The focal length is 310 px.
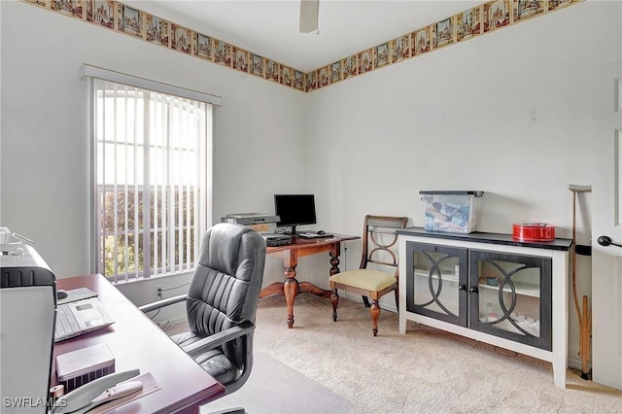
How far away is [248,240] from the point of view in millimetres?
1479

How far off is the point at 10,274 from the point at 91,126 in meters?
2.20

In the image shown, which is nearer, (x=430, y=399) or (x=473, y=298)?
(x=430, y=399)

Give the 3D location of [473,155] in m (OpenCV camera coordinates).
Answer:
(1.36, -0.44, 2.60)

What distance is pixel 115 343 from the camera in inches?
41.2

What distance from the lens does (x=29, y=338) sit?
53cm

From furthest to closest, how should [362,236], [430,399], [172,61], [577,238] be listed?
[362,236] > [172,61] > [577,238] > [430,399]

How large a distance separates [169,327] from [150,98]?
76.6 inches

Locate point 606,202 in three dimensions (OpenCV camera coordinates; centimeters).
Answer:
(184, -3, 193)

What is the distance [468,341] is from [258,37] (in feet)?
10.7

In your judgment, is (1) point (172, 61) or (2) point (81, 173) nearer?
(2) point (81, 173)

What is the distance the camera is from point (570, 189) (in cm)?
205

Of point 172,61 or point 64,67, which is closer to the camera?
point 64,67

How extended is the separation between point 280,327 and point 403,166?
1907 mm

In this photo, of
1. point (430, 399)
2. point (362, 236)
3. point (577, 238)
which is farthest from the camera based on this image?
point (362, 236)

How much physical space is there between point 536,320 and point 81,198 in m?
3.30

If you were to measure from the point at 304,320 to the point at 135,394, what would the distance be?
2.30 meters

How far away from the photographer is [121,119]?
243 cm

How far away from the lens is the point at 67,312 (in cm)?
125

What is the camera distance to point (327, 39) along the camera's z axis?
9.87 feet

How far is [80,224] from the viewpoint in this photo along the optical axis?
90.8 inches

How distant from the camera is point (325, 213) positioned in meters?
3.76

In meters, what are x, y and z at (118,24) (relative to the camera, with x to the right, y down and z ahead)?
(-1.52, -1.44, 2.44)
